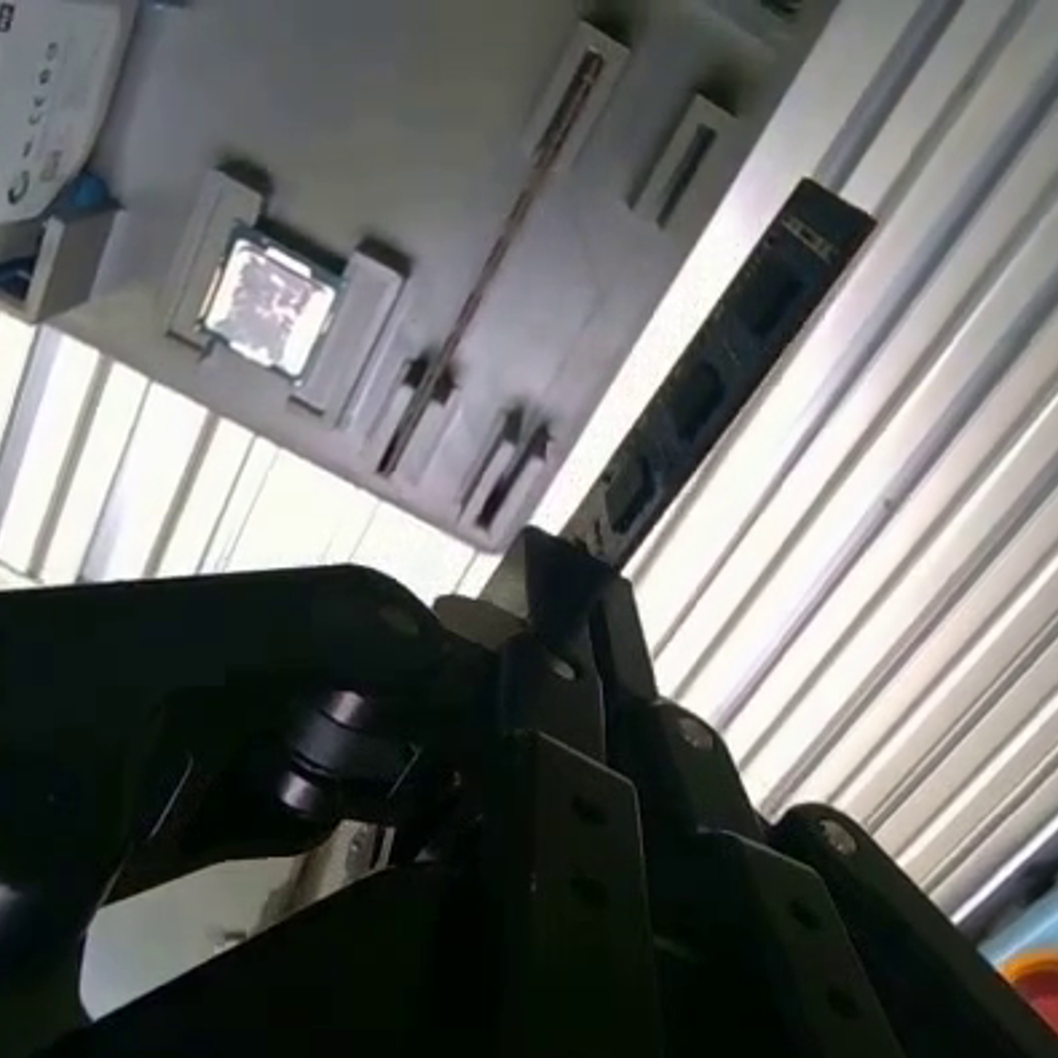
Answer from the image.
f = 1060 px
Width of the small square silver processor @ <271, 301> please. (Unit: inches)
1.4

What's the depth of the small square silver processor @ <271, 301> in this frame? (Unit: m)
0.321

